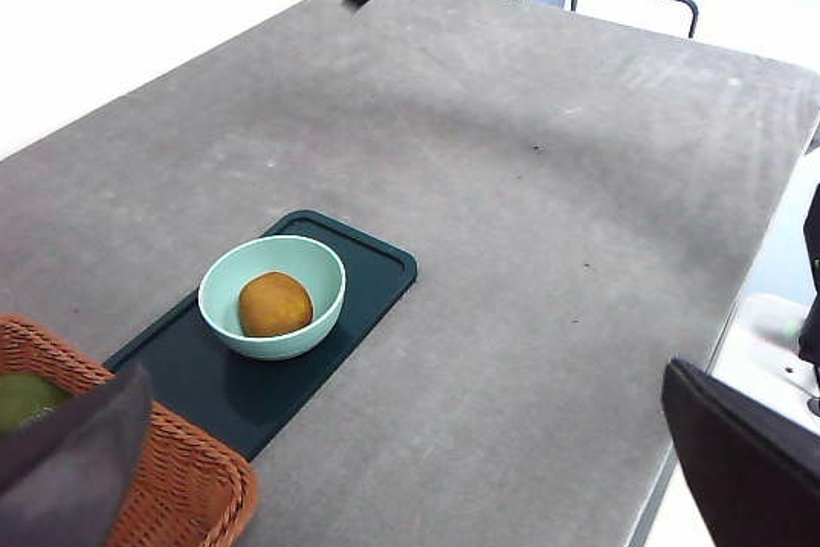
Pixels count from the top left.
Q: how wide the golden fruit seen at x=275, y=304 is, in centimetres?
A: 6.0
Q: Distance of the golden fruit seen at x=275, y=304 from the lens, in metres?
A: 0.568
